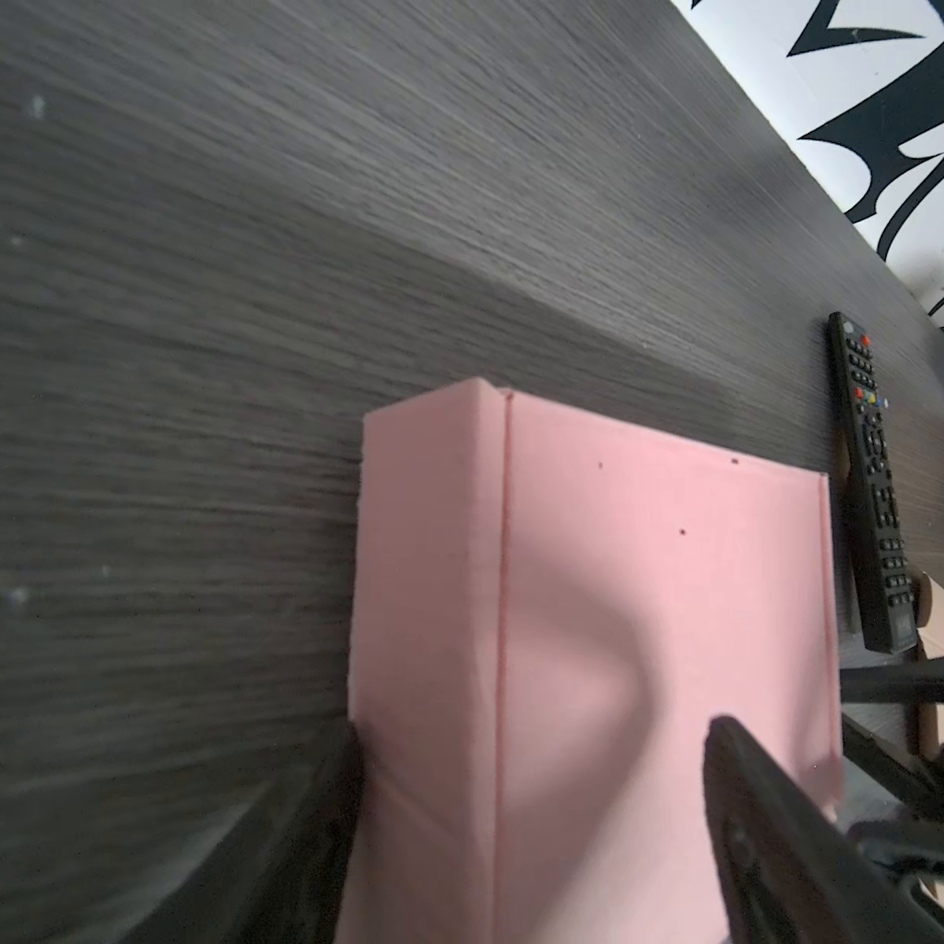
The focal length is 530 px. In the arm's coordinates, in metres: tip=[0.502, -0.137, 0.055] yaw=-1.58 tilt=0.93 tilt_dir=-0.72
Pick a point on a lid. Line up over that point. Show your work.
Lid: at (651, 589)
Spot straight below the gripper: (523, 755)
Gap right in the picture ≈ 0.025 m
Gap up in the picture ≈ 0.026 m
Picture right, in the arm's axes = (cos(yaw), sin(yaw)) = (cos(-1.58), sin(-1.58)) = (-0.009, -1.000)
Picture up, in the arm's axes = (-sin(yaw), cos(yaw)) = (1.000, -0.009)
Move = gap right × picture right + gap up × picture up = 0.025 × (-0.009, -1.000) + 0.026 × (1.000, -0.009) = (0.026, -0.025) m
New position = tip + move = (0.502, -0.137) + (0.026, -0.025) = (0.528, -0.162) m
Distance to move = √(0.026² + (-0.025)²) = 0.036 m
Lined up before the move (within 0.02 m)? 0.036 ≥ 0.02, so no
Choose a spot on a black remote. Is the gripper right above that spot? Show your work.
Black remote: at (869, 481)
Spot straight below the gripper: (523, 755)
Gap right in the picture ≈ 0.258 m
Gap up in the picture ≈ 0.068 m
Picture right, in the arm's axes = (cos(yaw), sin(yaw)) = (cos(-1.58), sin(-1.58)) = (-0.009, -1.000)
Picture up, in the arm's axes = (-sin(yaw), cos(yaw)) = (1.000, -0.009)
Move = gap right × picture right + gap up × picture up = 0.258 × (-0.009, -1.000) + 0.068 × (1.000, -0.009) = (0.066, -0.259) m
New position = tip + move = (0.502, -0.137) + (0.066, -0.259) = (0.568, -0.396) m
Distance to move = √(0.066² + (-0.259)²) = 0.267 m
Lined up (within 0.02 m)? 0.267 ≥ 0.02, so no
